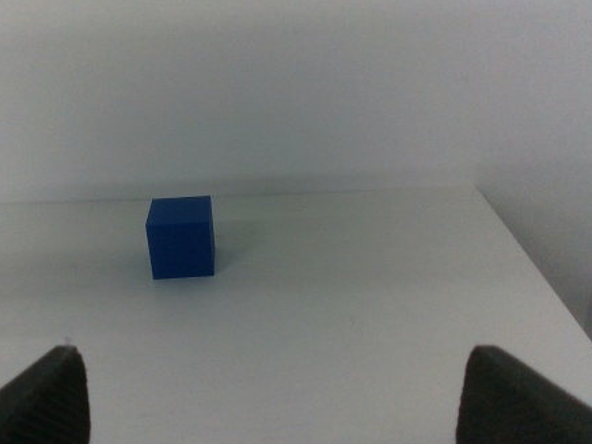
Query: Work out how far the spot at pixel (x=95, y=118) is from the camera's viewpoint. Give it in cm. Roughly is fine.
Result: Approximately 62 cm.
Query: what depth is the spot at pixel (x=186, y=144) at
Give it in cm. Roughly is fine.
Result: The camera is 64 cm from the spot at pixel (x=186, y=144).
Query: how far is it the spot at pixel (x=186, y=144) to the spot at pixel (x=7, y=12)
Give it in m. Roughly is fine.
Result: roughly 0.21 m
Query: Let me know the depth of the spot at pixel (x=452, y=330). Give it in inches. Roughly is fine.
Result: The spot at pixel (x=452, y=330) sits about 18 in away.
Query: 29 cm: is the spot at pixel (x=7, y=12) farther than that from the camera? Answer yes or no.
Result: yes
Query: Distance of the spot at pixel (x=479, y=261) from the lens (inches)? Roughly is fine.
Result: Estimated at 21 in.
